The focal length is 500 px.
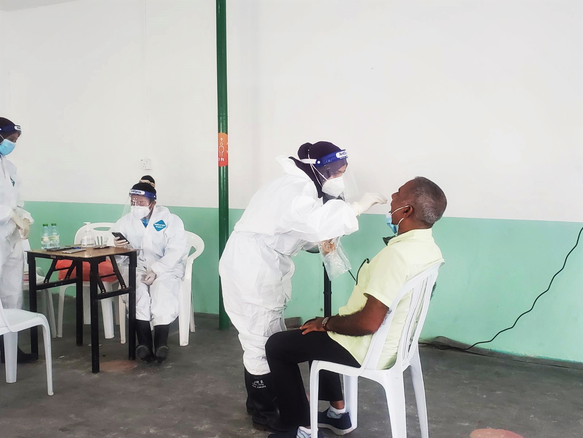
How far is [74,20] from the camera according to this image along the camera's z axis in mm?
4117

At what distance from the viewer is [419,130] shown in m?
3.01

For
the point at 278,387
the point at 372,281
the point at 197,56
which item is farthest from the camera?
the point at 197,56

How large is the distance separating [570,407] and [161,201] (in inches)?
117

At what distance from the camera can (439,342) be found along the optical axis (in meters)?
3.04

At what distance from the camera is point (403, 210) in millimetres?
1739

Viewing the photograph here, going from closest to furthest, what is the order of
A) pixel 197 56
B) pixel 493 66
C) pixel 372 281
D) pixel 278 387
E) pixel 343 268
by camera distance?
pixel 372 281, pixel 278 387, pixel 343 268, pixel 493 66, pixel 197 56

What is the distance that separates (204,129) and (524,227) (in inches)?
88.8

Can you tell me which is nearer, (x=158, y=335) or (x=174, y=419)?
(x=174, y=419)

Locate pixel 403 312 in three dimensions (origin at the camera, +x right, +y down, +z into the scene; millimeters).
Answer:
(364, 305, 1621)

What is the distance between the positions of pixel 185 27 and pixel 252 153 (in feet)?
3.56

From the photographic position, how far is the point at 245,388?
2.45m

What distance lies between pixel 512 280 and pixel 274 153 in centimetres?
171

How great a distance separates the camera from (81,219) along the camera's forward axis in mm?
4207

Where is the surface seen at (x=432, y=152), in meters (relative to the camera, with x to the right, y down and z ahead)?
(0.85, -0.40, 2.99)

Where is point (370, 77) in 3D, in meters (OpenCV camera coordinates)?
(0.50, -0.89, 3.12)

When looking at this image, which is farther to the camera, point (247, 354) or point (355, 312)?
point (247, 354)

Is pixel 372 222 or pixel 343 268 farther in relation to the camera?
pixel 372 222

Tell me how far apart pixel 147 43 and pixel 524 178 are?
285 cm

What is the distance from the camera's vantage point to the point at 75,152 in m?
4.21

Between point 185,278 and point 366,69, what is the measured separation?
5.74 ft

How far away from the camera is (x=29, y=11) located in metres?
4.31

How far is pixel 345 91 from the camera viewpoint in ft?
10.5
